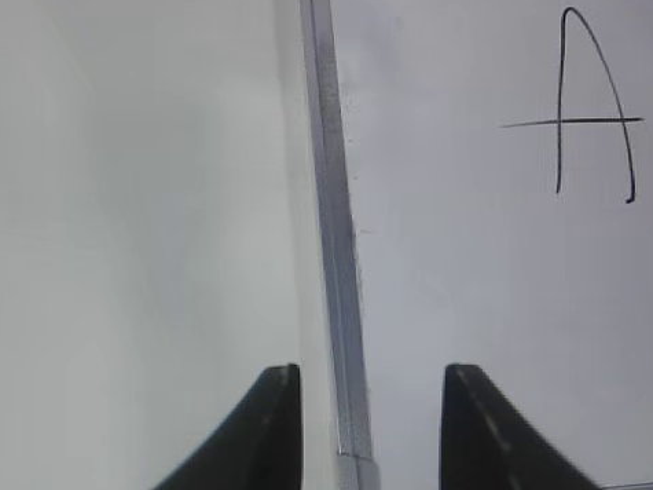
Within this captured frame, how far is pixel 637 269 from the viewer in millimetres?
372

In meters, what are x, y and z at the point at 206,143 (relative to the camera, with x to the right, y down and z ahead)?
(-0.069, -0.058, 0.393)

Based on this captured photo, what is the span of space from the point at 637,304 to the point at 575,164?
0.086m

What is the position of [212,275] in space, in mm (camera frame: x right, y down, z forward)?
(-63, 17, 380)

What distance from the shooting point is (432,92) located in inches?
15.47

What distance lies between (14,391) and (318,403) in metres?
0.161

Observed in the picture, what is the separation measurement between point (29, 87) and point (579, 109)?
1.048 feet

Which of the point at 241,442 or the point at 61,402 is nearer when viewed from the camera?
the point at 241,442

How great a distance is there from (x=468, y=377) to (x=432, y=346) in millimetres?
263

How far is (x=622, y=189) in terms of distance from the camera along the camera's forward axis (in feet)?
1.249

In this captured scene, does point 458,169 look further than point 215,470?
Yes

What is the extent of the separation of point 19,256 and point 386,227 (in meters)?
0.203

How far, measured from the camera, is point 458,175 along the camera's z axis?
1.261ft

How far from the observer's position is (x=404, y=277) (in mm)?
375

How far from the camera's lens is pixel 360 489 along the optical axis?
0.356 m

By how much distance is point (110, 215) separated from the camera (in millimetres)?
388

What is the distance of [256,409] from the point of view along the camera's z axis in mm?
98

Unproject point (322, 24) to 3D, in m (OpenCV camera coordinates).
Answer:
(-0.002, -0.131, 0.402)

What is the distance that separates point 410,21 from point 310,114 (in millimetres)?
83

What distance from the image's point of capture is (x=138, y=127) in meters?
0.396

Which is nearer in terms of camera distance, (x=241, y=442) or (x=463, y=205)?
(x=241, y=442)
